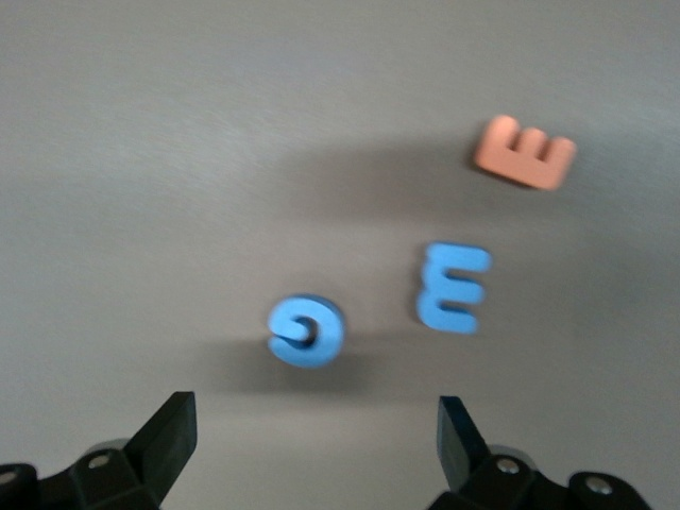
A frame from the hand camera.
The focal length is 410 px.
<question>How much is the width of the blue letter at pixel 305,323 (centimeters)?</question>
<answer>3.2</answer>
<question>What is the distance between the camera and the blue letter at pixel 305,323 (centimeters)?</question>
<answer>18.2</answer>
